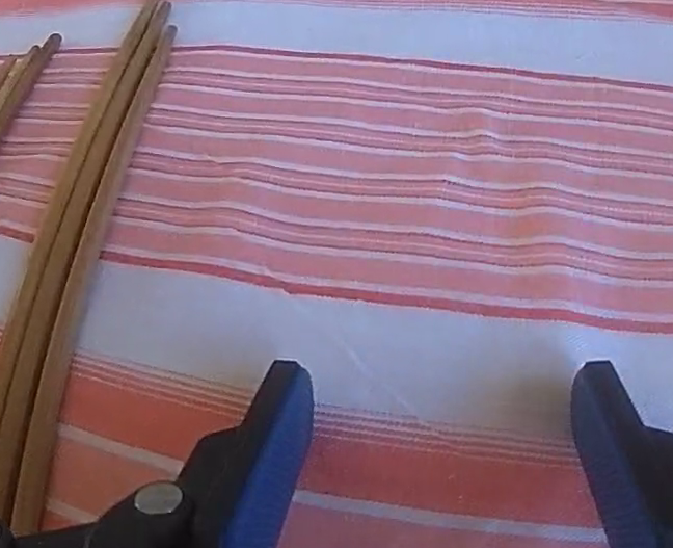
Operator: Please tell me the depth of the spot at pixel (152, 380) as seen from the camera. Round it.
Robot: About 0.14 meters.
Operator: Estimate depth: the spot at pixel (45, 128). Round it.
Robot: About 0.19 meters.
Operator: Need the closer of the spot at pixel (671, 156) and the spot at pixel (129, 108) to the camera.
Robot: The spot at pixel (671, 156).
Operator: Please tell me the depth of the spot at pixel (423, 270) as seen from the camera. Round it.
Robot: About 0.14 meters.
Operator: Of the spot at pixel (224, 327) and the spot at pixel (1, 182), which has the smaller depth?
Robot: The spot at pixel (224, 327).
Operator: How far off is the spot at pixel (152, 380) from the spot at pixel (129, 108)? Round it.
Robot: About 0.09 meters.
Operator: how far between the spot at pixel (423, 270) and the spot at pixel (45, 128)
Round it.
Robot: About 0.13 meters.
